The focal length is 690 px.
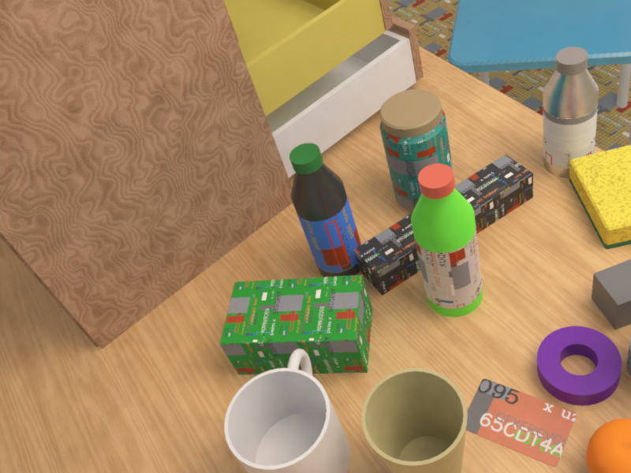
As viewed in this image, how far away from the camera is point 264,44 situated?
897 mm

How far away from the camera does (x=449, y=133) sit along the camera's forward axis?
2.867 feet

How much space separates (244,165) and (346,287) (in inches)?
7.90

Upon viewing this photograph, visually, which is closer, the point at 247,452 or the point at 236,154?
the point at 247,452

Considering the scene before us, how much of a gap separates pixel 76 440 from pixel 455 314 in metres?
0.405

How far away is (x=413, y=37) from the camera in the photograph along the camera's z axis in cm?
88.8

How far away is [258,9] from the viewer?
96.1 centimetres

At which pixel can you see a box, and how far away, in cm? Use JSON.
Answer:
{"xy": [299, 323], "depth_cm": 65.9}

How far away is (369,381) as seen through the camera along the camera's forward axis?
66.8 centimetres

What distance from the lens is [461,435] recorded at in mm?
511

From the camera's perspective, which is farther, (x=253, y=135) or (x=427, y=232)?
(x=253, y=135)

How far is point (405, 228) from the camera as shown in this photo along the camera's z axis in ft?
2.410

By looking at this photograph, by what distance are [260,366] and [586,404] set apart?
0.304 m

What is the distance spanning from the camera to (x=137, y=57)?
635 mm

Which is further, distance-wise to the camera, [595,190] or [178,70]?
[595,190]

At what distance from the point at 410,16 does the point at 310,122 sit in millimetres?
1867

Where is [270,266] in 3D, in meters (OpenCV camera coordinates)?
(-0.051, 0.035, 0.798)

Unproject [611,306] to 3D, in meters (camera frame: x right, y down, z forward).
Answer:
(0.269, 0.063, 0.628)
